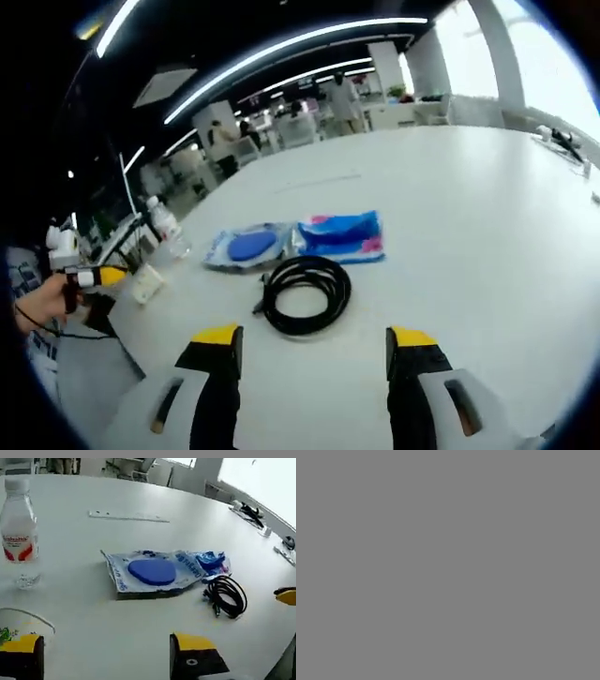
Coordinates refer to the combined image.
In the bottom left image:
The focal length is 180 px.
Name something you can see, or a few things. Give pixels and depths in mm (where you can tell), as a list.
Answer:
- clear plastic packet (154, 571)
- white table (85, 548): 375 mm
- long flat pale strip (129, 516): 579 mm
- white paper cup (22, 625): 141 mm
- clear plastic water bottle (19, 532)

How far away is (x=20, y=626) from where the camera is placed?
0.457 ft

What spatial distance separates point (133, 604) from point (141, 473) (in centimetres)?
312.0

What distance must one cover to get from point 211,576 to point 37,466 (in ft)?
9.13

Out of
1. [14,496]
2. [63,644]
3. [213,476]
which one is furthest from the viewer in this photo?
[213,476]

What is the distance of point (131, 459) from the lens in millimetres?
3006

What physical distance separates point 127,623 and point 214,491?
251.7 centimetres

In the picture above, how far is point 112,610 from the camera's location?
0.27 meters

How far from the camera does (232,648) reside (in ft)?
0.94

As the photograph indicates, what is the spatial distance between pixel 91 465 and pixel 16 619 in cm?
328.1

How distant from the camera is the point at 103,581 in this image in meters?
0.32

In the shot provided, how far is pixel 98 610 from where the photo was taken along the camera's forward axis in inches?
10.43

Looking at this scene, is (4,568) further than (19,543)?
Yes

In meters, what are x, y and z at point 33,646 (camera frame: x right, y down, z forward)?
(-0.063, 0.047, 0.081)

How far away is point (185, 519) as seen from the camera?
2.407ft

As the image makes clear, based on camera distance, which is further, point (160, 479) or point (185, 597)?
point (160, 479)

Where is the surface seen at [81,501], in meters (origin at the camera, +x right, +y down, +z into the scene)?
(-0.230, -0.243, 0.578)

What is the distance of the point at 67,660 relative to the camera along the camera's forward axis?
0.19 m
